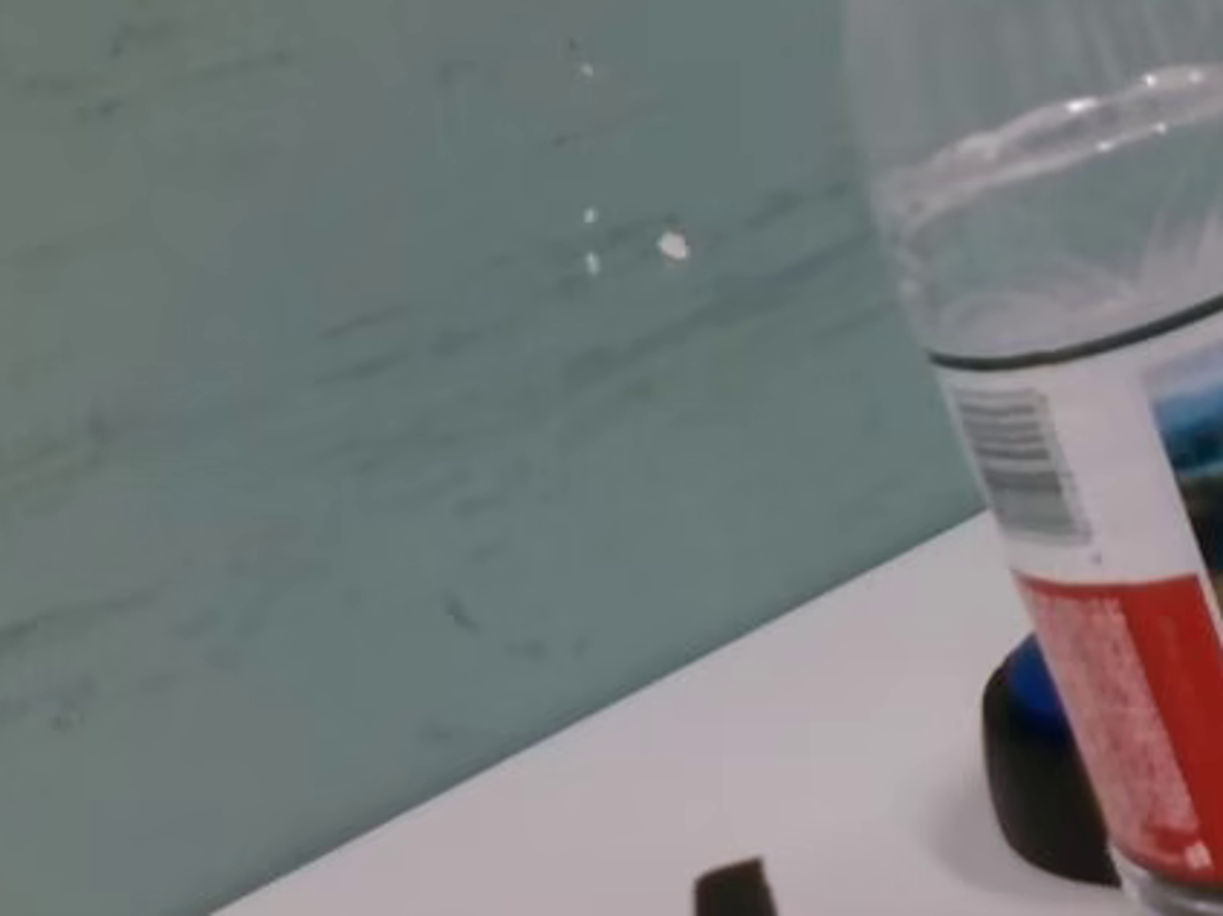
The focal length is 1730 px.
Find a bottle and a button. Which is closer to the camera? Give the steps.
Bottle: pixel (1181, 446), depth ≈ 24.1 cm
Button: pixel (1039, 764), depth ≈ 34.8 cm
Comparison: 24.1 < 34.8
Answer: bottle
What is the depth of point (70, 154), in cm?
46.3
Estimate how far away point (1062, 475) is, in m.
0.250
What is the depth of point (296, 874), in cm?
50.5
